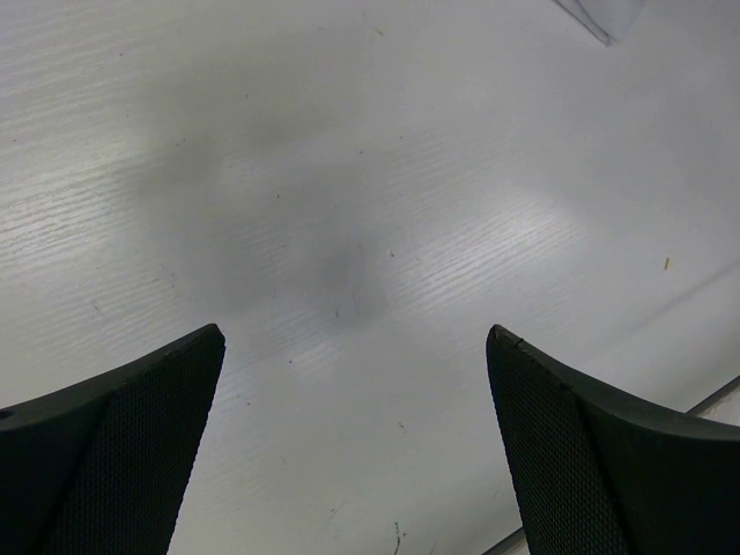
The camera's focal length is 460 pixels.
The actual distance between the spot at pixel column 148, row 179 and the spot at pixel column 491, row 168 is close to 20 centimeters.
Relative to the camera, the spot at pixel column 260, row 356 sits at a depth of 27 centimeters.
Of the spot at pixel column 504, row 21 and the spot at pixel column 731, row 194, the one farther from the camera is the spot at pixel column 731, row 194.
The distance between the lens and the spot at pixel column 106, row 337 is 24 centimeters.
